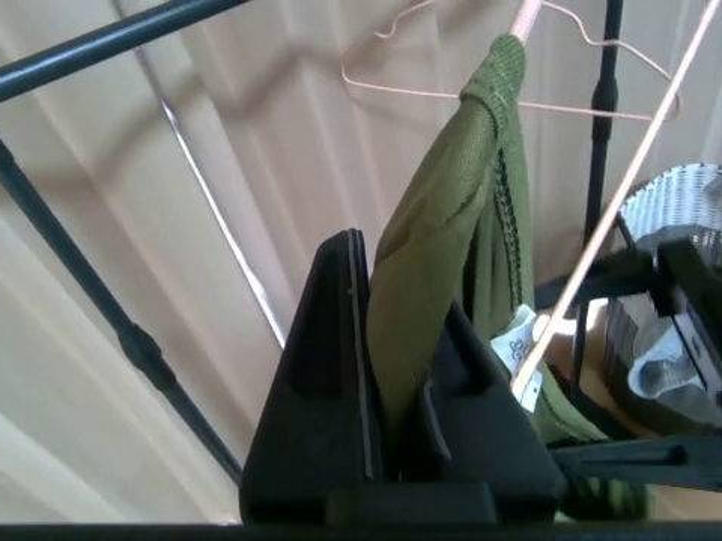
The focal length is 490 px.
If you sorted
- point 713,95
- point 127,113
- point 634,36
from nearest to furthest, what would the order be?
1. point 127,113
2. point 634,36
3. point 713,95

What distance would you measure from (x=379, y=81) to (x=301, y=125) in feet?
0.466

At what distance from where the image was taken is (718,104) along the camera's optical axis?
1.237 metres

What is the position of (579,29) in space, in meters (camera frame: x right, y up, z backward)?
(0.395, 0.436, -0.901)

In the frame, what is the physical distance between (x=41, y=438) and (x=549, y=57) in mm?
1109

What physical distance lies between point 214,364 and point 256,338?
108 millimetres

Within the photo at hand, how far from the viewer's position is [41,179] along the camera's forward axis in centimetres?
59.7

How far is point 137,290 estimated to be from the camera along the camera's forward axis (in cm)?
75.9

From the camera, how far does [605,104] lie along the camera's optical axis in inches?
30.26

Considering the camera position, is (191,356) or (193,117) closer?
(193,117)

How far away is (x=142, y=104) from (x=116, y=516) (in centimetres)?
81.5

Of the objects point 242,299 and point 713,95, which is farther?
point 713,95

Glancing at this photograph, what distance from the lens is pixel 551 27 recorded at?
88.1 centimetres

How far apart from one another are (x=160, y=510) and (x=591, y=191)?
3.582 ft

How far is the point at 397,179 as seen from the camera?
2.900 ft

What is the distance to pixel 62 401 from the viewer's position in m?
0.790

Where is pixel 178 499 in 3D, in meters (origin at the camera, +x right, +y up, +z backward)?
(-0.411, -0.518, -1.080)

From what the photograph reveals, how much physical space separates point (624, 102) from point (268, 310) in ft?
2.850

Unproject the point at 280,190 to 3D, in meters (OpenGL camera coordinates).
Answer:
(-0.129, 0.130, -0.788)

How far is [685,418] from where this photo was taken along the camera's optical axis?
3.506 feet

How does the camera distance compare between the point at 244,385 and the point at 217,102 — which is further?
the point at 244,385

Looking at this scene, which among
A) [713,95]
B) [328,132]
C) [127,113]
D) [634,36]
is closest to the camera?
[127,113]

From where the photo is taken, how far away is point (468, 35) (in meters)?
0.812
